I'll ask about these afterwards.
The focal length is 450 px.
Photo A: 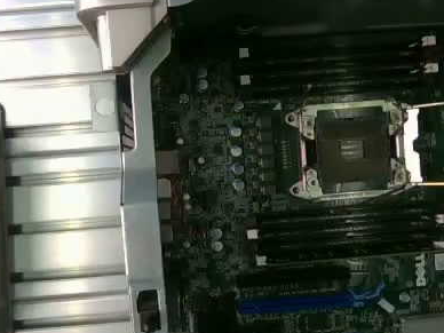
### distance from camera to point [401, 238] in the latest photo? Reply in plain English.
The distance from the camera to point [401, 238] in the latest photo is 365 mm.

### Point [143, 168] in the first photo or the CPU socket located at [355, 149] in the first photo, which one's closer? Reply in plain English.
In the comparison between the CPU socket located at [355, 149] in the first photo and point [143, 168] in the first photo, the closer to the camera is point [143, 168] in the first photo.

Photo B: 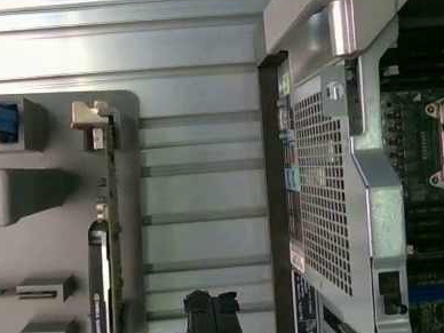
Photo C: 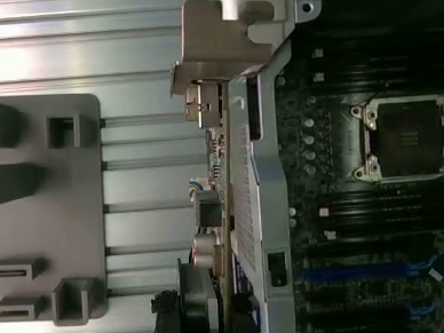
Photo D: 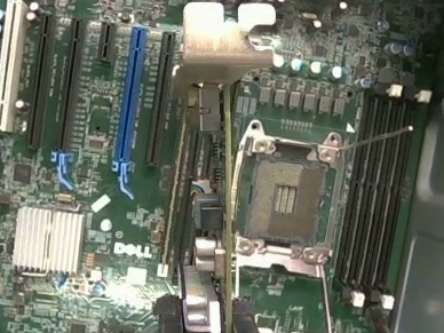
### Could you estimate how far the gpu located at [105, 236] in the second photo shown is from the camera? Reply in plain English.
The camera depth at the gpu located at [105, 236] in the second photo shown is 284 mm.

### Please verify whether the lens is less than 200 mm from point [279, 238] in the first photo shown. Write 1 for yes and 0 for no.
0

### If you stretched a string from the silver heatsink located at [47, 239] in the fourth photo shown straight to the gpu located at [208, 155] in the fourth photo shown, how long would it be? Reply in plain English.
The 3D distance between the silver heatsink located at [47, 239] in the fourth photo shown and the gpu located at [208, 155] in the fourth photo shown comes to 123 mm.

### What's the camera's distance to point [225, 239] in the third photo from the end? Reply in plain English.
Point [225, 239] in the third photo from the end lies at roughly 373 mm from the camera.

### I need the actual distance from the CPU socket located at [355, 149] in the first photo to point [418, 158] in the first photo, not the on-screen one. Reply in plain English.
Point [418, 158] in the first photo lies at a distance from the CPU socket located at [355, 149] in the first photo of about 46 mm.

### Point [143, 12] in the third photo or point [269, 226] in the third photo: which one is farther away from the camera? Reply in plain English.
Between point [143, 12] in the third photo and point [269, 226] in the third photo, the more distant from the lens is point [143, 12] in the third photo.

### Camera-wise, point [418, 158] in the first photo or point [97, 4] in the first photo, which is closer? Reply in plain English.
Comparing point [418, 158] in the first photo and point [97, 4] in the first photo, the smaller distance from the camera belongs to point [97, 4] in the first photo.

